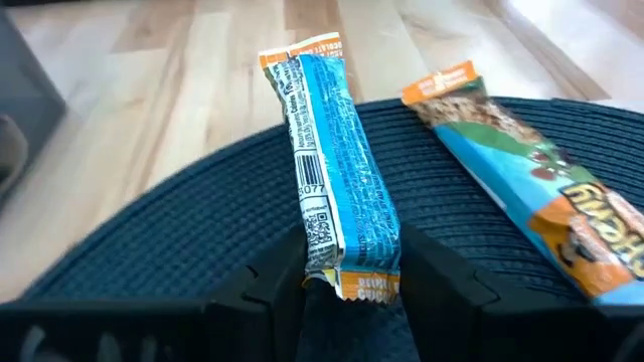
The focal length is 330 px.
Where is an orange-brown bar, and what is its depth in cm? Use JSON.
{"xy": [544, 201], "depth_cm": 11.0}
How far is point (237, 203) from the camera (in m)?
0.142
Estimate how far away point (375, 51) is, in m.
0.216
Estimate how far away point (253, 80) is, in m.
0.205
